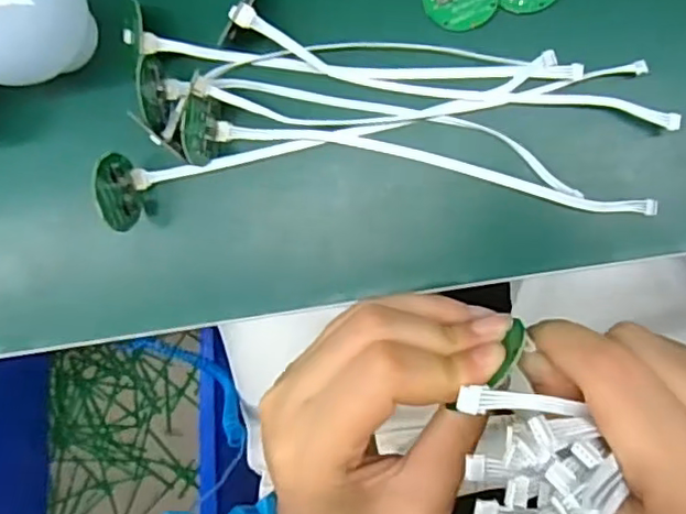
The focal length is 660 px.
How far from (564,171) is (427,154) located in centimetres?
6.3

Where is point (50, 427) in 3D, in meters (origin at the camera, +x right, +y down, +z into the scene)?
(-0.456, 0.261, 1.127)

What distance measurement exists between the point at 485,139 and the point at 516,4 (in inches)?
2.50

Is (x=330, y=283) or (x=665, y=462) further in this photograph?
(x=330, y=283)

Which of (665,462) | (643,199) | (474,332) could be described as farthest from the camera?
(643,199)

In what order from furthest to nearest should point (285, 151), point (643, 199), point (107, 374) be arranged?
point (107, 374), point (285, 151), point (643, 199)

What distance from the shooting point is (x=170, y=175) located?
31.9cm

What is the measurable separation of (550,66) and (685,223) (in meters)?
0.092

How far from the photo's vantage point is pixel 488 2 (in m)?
0.286

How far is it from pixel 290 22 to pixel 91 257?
148 mm

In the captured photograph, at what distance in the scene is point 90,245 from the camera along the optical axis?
1.090ft

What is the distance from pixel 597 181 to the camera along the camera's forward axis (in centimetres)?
28.9

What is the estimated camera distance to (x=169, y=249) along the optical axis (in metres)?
0.328

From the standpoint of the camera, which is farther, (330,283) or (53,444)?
(53,444)

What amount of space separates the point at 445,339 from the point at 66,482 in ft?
3.506

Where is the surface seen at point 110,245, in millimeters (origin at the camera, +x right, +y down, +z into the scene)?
(-110, -7, 329)

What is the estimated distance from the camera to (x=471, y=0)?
28.7 cm

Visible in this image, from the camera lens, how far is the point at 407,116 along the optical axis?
11.66 inches

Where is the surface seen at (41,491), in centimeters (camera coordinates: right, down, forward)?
(-46.3, 35.6, 112.7)

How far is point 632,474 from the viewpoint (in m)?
0.176

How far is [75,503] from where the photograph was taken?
3.681ft

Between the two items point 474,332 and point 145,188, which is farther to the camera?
point 145,188
